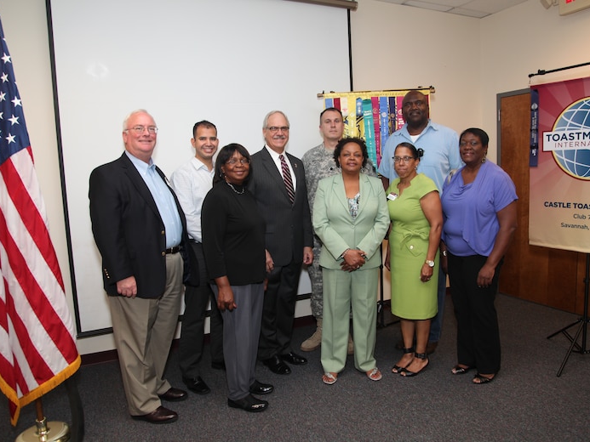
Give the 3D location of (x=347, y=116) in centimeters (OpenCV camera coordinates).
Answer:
(47, -94, 395)

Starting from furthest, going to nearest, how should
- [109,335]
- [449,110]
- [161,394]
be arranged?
[449,110], [109,335], [161,394]

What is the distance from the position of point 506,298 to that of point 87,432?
13.8 feet

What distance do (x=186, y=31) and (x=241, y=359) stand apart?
102 inches

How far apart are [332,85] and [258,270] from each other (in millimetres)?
2265

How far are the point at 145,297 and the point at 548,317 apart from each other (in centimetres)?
373

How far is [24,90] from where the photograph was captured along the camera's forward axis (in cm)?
323

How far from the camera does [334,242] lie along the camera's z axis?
287 centimetres

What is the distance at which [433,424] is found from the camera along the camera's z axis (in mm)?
2495

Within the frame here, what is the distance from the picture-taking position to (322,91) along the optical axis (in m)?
4.09

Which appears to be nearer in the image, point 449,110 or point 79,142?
point 79,142

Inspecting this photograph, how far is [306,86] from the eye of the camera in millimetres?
4041

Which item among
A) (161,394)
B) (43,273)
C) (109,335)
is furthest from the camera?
(109,335)

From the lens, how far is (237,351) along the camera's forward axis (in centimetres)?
263

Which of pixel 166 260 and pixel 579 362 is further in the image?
pixel 579 362

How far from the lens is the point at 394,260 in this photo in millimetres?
3082

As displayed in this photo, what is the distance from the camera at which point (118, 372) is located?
3409mm

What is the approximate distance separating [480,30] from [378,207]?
3371 millimetres

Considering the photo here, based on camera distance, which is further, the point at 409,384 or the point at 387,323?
the point at 387,323

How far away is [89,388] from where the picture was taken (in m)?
3.16

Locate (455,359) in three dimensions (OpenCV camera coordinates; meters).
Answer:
(1.22, 1.06, 3.34)

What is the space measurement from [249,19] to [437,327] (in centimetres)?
298

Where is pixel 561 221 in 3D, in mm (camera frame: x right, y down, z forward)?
(2182, 4, 3559)
